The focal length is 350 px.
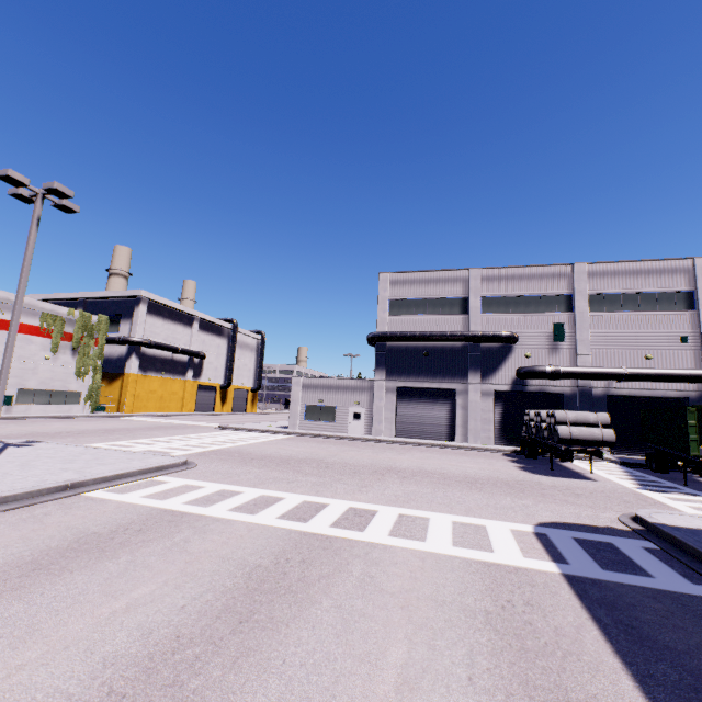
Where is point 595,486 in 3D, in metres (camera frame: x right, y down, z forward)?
(10.44, 5.79, 15.01)

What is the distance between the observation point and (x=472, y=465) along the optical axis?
1886 centimetres

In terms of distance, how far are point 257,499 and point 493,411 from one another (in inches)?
916

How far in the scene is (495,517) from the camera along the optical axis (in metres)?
9.80

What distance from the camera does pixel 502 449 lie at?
25.7m

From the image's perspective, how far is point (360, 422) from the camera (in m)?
31.4

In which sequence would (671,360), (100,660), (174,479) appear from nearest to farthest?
1. (100,660)
2. (174,479)
3. (671,360)

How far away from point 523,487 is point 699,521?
205 inches

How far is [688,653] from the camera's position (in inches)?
176

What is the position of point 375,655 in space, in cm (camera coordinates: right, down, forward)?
(29, 356, 411)

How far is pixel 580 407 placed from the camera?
26.8 meters

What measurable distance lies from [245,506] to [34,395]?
1461 inches

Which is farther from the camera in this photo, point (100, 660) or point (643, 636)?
point (643, 636)

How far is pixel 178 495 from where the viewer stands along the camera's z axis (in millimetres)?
10211

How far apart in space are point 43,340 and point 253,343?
39174 millimetres

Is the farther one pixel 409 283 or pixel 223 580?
pixel 409 283

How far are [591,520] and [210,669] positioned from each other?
10.5m

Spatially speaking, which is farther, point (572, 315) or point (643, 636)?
point (572, 315)

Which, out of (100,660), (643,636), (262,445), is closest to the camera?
(100,660)

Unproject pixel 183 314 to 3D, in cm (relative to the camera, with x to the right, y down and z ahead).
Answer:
(-2541, -558, 5331)

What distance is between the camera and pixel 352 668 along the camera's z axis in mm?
3885

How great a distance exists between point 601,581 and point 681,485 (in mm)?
15138

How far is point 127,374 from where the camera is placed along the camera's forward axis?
4412 centimetres
